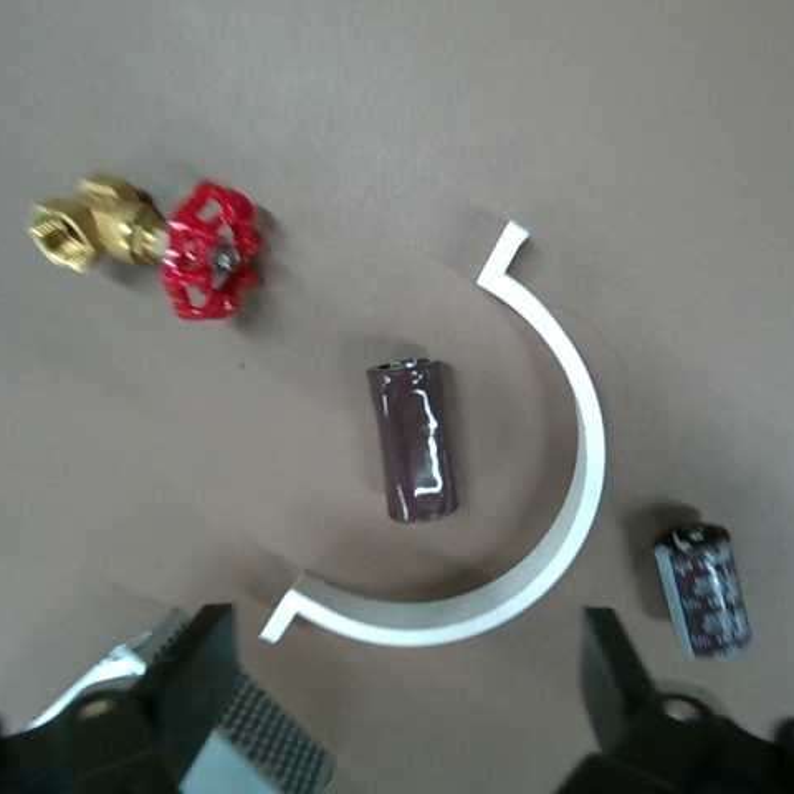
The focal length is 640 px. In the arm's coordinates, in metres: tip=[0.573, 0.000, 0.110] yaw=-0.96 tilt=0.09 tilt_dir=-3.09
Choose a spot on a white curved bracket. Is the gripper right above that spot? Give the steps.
White curved bracket: at (455, 619)
Spot straight below the gripper: (434, 523)
Gap right in the image ~ 0.007 m
Gap up in the image ~ -0.045 m
Image right, in the arm's axes = (cos(yaw), sin(yaw)) = (cos(-0.96), sin(-0.96)) = (0.574, -0.819)
Image up, in the arm's axes = (-sin(yaw), cos(yaw)) = (0.819, 0.574)
Move = gap right * image right + gap up * image up = 0.007 * (0.574, -0.819) + (-0.045) * (0.819, 0.574) = (-0.033, -0.032) m
Target = tip + move = (0.573, 0.000) + (-0.033, -0.032) = (0.540, -0.032) m
Distance to move = sqrt((-0.033)**2 + (-0.032)**2) = 0.046 m
Lined up (within 0.02 m)? 0.046 >= 0.02, so no
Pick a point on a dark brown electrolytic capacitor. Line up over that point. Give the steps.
Dark brown electrolytic capacitor: at (404, 387)
Spot straight below the gripper: (434, 523)
Gap right in the image ~ -0.010 m
Gap up in the image ~ 0.053 m
Image right, in the arm's axes = (cos(yaw), sin(yaw)) = (cos(-0.96), sin(-0.96)) = (0.574, -0.819)
Image up, in the arm's axes = (-sin(yaw), cos(yaw)) = (0.819, 0.574)
Move = gap right * image right + gap up * image up = -0.010 * (0.574, -0.819) + 0.053 * (0.819, 0.574) = (0.038, 0.039) m
Target = tip + move = (0.573, 0.000) + (0.038, 0.039) = (0.611, 0.039) m
Distance to move = sqrt(0.038**2 + 0.039**2) = 0.054 m
Lined up to begin with (within 0.02 m)? 0.054 >= 0.02, so no
